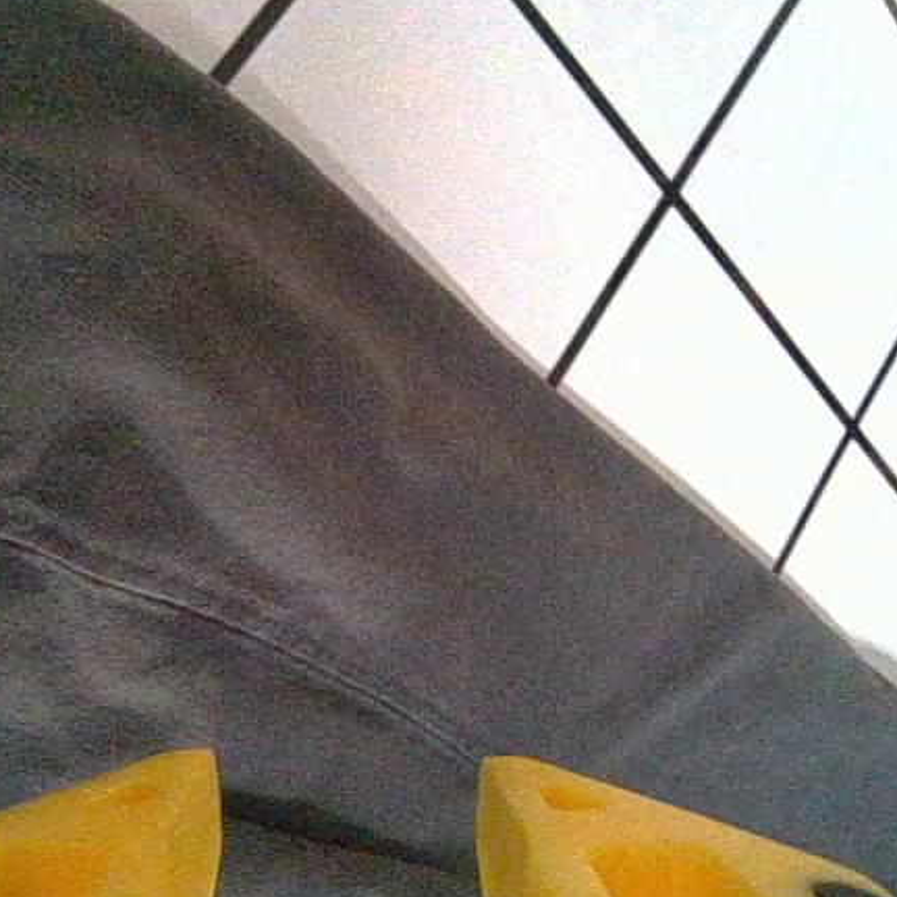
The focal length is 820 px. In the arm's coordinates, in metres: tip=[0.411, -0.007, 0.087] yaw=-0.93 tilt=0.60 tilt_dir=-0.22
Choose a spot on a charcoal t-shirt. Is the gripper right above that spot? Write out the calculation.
Charcoal t-shirt: pixel (198, 449)
Going straight down, the gripper lands at: (170, 644)
Offset right in the image ≈ 0.005 m
Offset up in the image ≈ 0.037 m
Image right, in the arm's axes = (cos(yaw), sin(yaw)) = (cos(-0.93), sin(-0.93)) = (0.598, -0.802)
Image up, in the arm's axes = (-sin(yaw), cos(yaw)) = (0.802, 0.598)
Move = offset right · image right + offset up · image up = 0.005 · (0.598, -0.802) + 0.037 · (0.802, 0.598) = (0.033, 0.018) m
Goal = tip + move = (0.411, -0.007) + (0.033, 0.018) = (0.444, 0.011) m
Distance to move = √(0.033² + 0.018²) = 0.038 m
Lined up (within 0.02 m)? 0.038 ≥ 0.02, so no
